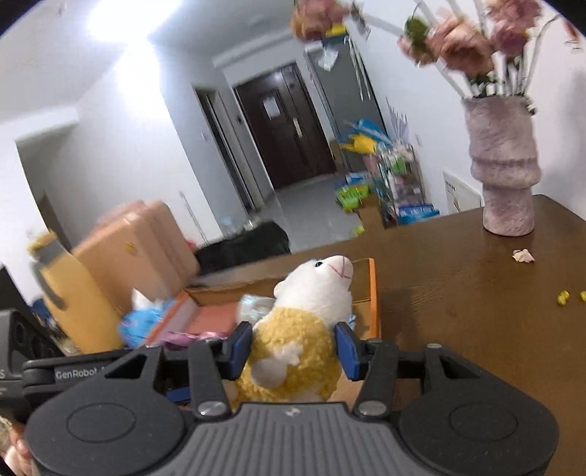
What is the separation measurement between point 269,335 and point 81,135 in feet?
13.046

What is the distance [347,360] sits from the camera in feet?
0.351

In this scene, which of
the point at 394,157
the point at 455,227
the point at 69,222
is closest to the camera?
the point at 455,227

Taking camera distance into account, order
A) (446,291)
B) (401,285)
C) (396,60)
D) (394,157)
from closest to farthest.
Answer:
(446,291) < (401,285) < (396,60) < (394,157)

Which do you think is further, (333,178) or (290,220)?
(333,178)

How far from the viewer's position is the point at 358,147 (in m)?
2.388

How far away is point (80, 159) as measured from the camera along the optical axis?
8.501 ft

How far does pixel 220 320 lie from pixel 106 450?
396 millimetres

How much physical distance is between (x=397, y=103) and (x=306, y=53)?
1.337 meters

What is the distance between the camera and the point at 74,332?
438 millimetres

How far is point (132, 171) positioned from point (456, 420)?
3401 millimetres

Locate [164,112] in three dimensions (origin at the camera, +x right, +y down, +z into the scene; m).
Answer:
(-1.348, -1.584, 2.274)

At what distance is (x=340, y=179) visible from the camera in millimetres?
4037

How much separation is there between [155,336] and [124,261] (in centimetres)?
24.0

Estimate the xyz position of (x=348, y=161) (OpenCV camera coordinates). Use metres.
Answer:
(0.601, -1.140, 2.804)

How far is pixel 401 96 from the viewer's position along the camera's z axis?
1.468m

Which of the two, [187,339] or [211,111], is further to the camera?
[211,111]

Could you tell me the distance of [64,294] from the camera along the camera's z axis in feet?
1.344

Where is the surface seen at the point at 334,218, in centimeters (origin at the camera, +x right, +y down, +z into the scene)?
(42.3, -48.8, 280.6)

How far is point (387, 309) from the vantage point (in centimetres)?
35.5

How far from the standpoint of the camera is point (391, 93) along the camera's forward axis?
1.694 m

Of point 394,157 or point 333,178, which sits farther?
point 333,178

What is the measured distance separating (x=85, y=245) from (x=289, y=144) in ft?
14.394
